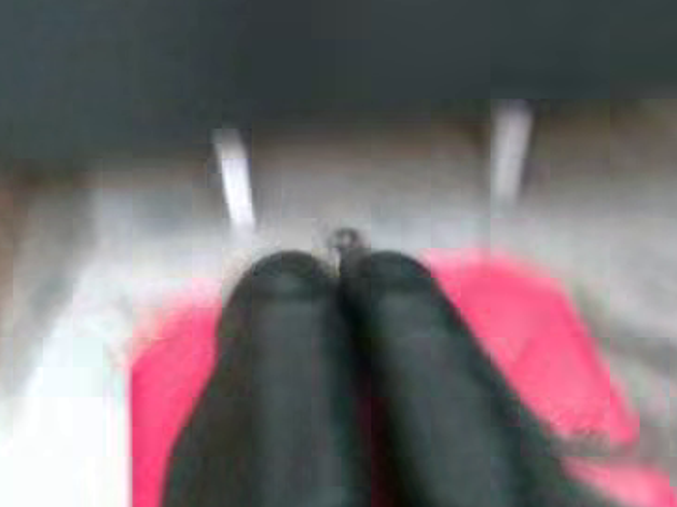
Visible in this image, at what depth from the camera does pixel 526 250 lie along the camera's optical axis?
42.63 inches

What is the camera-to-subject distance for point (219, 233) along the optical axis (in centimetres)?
112.0

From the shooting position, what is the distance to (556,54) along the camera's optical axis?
0.932 meters

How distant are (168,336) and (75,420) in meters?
0.525

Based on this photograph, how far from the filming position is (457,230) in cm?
111.3

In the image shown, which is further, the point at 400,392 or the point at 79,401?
the point at 79,401

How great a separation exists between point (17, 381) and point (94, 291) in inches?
6.73

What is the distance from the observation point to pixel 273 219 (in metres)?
1.140

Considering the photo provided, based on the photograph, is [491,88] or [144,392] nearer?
[144,392]

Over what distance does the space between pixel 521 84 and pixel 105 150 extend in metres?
0.511

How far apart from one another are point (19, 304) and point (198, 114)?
0.390 metres

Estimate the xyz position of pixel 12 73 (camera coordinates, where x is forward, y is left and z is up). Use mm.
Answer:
(821, 367, 203)

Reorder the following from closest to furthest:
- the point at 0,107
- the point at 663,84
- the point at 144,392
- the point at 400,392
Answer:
the point at 400,392, the point at 144,392, the point at 0,107, the point at 663,84

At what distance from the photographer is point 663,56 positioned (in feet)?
3.127

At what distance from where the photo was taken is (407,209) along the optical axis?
1149 mm

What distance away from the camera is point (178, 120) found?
904 millimetres

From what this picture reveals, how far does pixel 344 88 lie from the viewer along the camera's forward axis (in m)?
0.918

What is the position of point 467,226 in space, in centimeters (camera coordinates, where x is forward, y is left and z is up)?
(111.9, -18.2, 3.7)

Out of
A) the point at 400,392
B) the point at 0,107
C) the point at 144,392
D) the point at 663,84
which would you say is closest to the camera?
the point at 400,392

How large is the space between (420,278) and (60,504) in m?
0.844

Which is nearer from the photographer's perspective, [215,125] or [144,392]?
[144,392]

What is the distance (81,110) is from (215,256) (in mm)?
304

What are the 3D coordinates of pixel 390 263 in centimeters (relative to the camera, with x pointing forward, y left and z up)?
(8.8, -0.6, -0.1)
